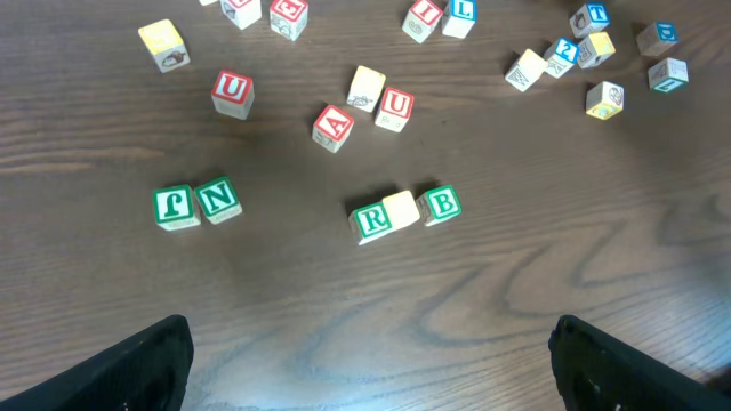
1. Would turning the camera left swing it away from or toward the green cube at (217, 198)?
toward
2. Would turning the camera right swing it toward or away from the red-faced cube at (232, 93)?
away from
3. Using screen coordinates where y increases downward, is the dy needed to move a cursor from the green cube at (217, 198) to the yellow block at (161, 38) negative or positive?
negative
